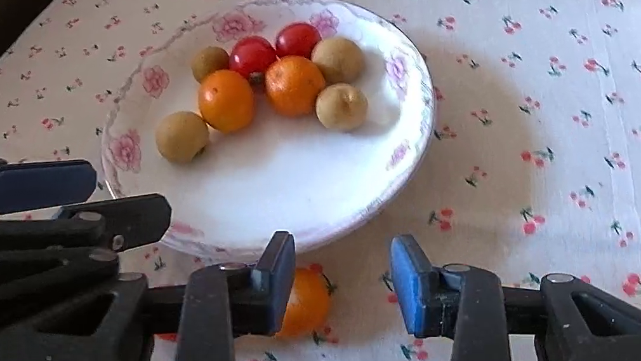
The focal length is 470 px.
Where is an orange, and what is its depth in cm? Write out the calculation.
Location: (226, 93)
Edge pixels: (226, 69), (226, 132)
Size in pixels = 132 − 69 = 63 px
Physical size ≈ 3.6 cm
Distance from the camera = focal length × physical size ÷ size in pixels = 470 × 3.6 ÷ 63 = 26.9 cm
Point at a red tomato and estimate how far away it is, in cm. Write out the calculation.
Location: (296, 38)
Edge pixels: (276, 39), (319, 40)
Size in pixels = √((319 − 276)² + (40 − 39)²) = 43 px
Physical size ≈ 2.7 cm
Distance from the camera = focal length × physical size ÷ size in pixels = 470 × 2.7 ÷ 43 = 29.5 cm
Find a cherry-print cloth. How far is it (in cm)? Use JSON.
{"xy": [585, 150], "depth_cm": 25.0}
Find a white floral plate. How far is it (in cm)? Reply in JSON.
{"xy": [303, 179], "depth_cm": 25.3}
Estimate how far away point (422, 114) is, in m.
0.239
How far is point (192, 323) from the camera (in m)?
0.073
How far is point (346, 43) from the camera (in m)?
0.278
